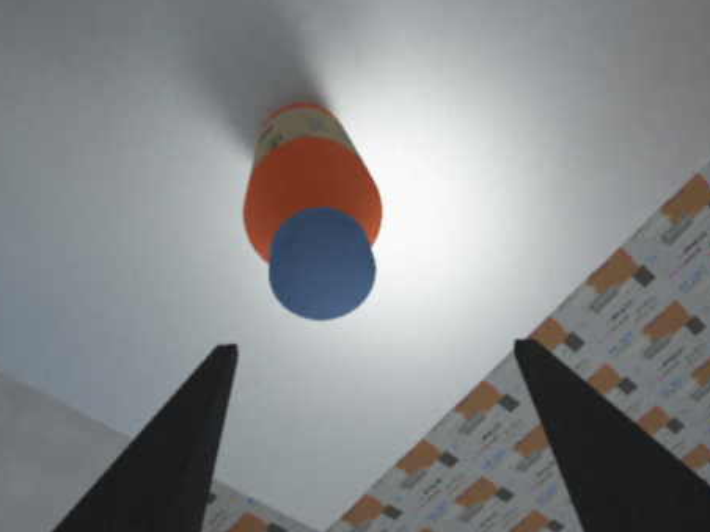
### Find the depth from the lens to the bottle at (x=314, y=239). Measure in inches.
around 5.7 inches

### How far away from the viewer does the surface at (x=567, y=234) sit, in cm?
around 33.6 centimeters

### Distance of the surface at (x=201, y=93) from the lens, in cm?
around 27.7 centimeters

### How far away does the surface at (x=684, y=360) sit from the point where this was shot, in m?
around 1.290 meters

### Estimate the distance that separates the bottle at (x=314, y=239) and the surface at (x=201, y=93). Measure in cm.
around 16.9 centimeters

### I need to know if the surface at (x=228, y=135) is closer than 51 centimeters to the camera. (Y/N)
Y

